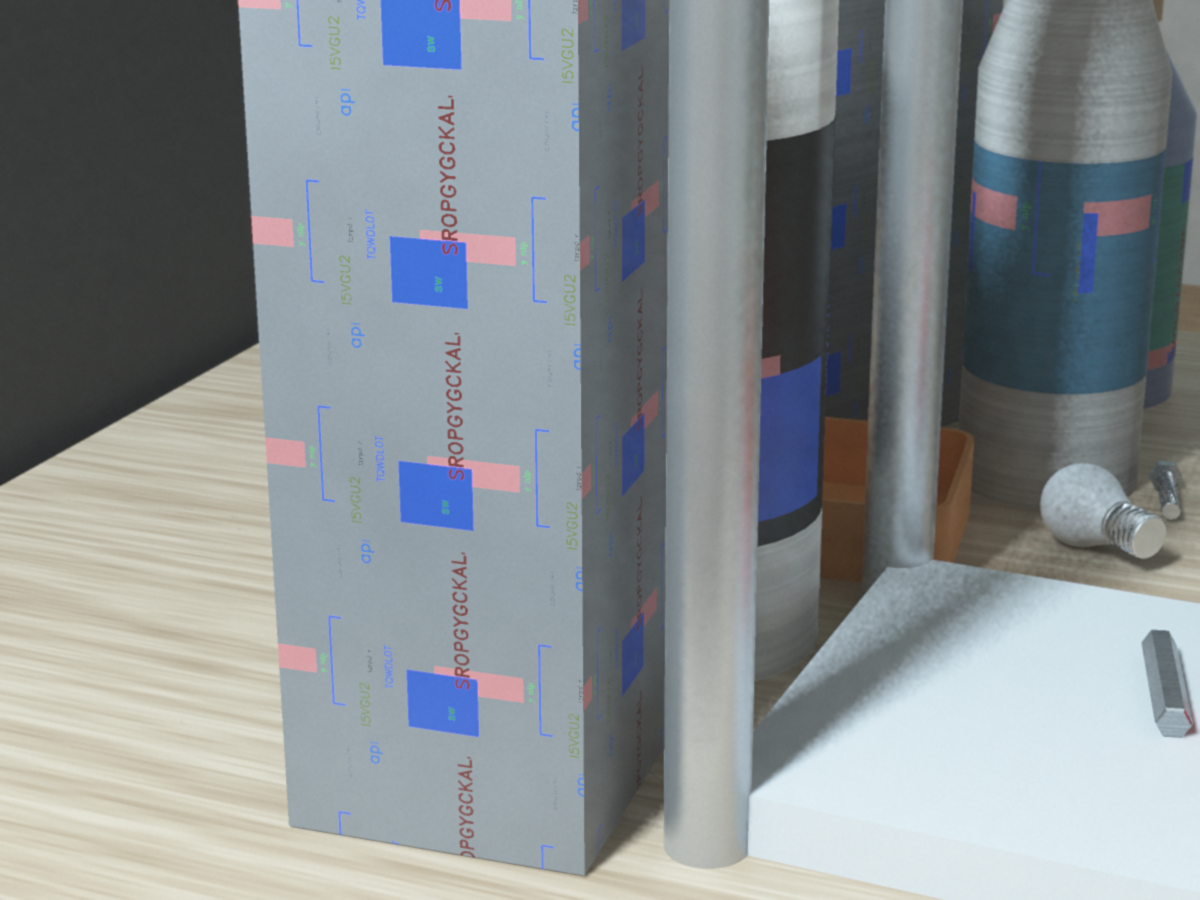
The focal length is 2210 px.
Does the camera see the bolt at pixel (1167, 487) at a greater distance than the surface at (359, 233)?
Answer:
Yes.
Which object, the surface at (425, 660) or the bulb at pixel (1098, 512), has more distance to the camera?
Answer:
bulb at pixel (1098, 512)
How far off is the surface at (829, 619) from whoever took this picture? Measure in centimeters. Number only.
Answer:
64.2
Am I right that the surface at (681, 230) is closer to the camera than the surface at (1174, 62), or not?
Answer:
Yes.
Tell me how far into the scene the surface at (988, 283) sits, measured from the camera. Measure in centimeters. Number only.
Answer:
70.8
